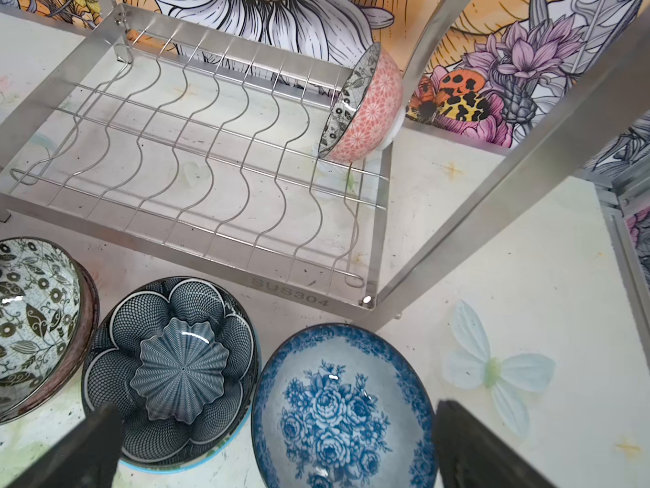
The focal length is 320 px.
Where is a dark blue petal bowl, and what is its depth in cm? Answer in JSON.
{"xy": [176, 370], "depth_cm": 25.9}
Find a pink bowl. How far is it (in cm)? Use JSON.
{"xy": [368, 106], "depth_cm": 28.6}
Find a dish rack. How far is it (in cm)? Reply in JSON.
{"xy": [289, 292], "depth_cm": 26.5}
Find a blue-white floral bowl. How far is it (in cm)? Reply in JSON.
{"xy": [340, 414], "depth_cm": 25.0}
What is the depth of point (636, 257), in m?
0.441
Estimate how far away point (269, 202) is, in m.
0.371
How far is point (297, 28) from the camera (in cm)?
43.2
